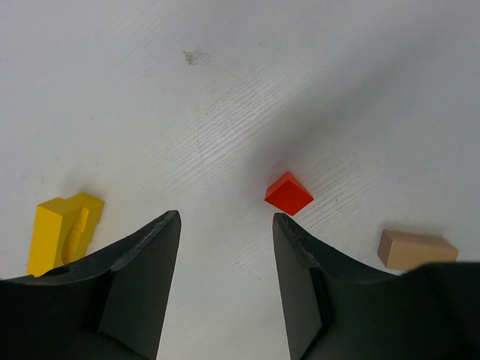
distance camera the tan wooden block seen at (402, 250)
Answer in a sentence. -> That's 230 mm.
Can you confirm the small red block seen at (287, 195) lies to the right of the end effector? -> yes
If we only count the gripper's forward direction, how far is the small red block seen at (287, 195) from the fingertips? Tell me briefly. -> Around 62 mm to go.
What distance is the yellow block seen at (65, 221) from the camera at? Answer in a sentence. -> The depth is 248 mm.
